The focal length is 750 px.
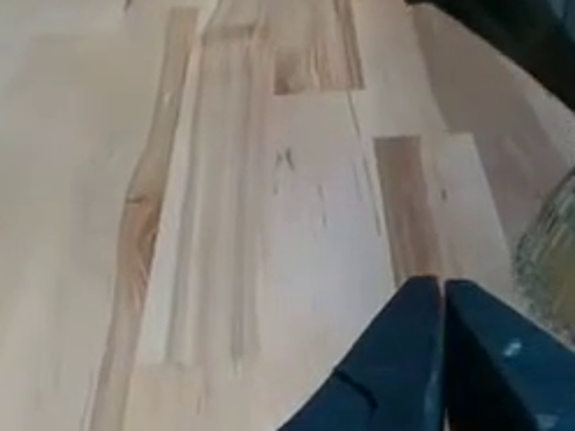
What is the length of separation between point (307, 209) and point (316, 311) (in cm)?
5.2

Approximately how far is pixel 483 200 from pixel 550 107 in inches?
2.90

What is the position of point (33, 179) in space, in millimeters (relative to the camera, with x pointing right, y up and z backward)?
(-104, 15, -328)

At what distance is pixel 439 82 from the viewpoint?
36.0 centimetres

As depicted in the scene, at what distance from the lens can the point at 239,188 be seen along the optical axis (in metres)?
0.313

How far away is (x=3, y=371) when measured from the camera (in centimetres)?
25.6

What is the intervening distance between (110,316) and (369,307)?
3.50 inches

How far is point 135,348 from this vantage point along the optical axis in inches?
10.13

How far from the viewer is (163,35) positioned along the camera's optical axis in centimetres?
41.2

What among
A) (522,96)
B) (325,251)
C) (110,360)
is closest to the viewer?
(110,360)

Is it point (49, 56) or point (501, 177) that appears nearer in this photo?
point (501, 177)

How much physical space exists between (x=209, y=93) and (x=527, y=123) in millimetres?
150

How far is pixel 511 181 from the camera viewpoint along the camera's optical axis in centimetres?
30.1

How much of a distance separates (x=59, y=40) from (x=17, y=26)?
0.105 feet

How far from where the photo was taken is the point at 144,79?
15.00 inches

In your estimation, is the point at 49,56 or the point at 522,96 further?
the point at 49,56

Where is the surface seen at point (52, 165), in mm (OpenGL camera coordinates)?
(-99, 22, -335)

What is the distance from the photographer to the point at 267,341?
0.833ft

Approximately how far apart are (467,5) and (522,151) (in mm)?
111

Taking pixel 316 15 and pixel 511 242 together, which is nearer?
pixel 511 242

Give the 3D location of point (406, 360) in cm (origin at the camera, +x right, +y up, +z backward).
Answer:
(1.2, -1.5, -7.7)

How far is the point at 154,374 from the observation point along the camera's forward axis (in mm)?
249

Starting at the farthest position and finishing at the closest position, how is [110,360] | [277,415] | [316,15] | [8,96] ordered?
[316,15]
[8,96]
[110,360]
[277,415]
